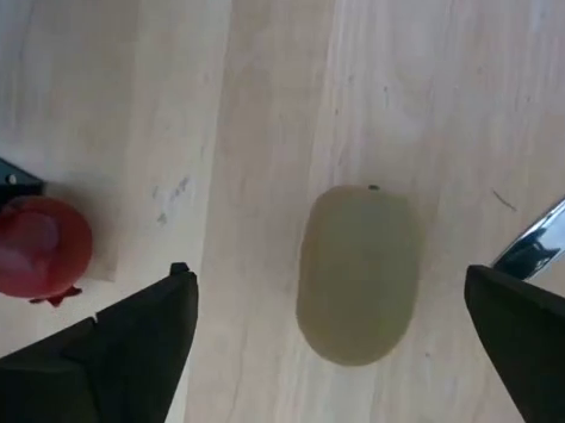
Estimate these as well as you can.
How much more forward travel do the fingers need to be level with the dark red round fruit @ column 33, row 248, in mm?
About 54 mm

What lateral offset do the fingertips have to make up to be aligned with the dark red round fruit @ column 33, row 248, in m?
0.124 m to the left

